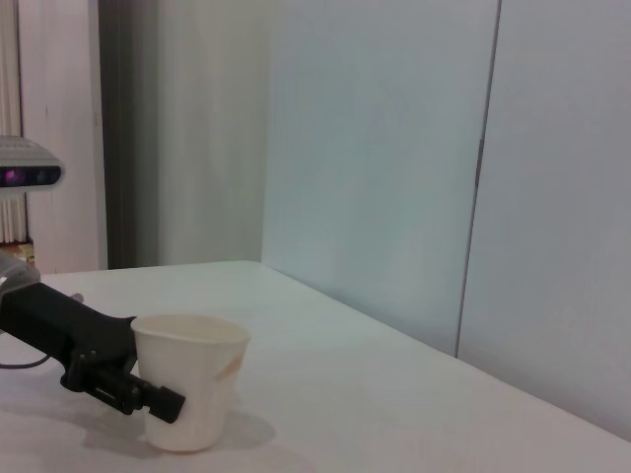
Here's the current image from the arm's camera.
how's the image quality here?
It's a bit soft and grainy, but the scene is evenly lit and readable.
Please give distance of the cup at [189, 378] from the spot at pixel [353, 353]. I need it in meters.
0.235
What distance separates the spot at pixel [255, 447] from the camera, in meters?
0.422
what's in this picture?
A black robot gripper reaches in from the left to a white cup on a white tabletop, with pale panels behind it.
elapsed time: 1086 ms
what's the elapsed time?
1086 ms
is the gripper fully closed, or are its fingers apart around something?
apart, around a cup
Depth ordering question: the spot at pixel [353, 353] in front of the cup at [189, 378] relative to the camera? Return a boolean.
false
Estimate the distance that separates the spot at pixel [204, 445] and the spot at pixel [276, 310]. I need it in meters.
0.299
